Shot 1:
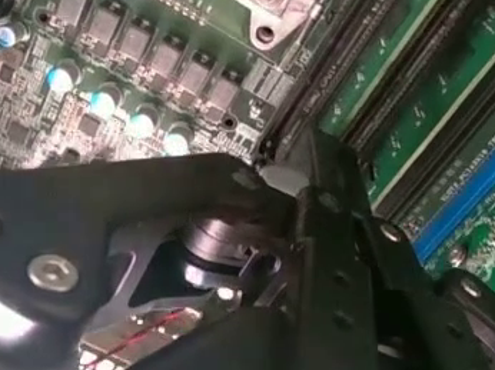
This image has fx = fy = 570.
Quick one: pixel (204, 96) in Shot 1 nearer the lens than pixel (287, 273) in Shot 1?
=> nope
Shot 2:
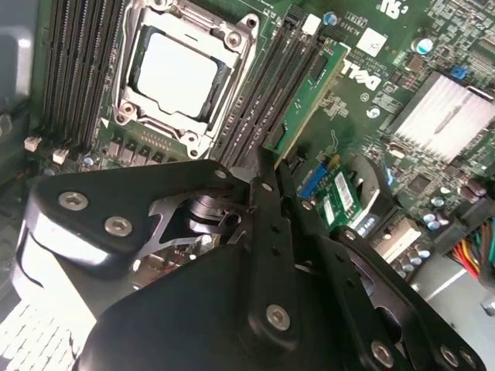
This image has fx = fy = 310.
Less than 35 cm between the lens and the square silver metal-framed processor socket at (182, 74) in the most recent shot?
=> yep
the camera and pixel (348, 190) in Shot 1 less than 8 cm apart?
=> nope
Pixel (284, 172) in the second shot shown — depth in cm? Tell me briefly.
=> I'd say 15.3 cm.
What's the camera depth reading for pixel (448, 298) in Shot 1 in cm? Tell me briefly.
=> Roughly 11.6 cm from the viewpoint.
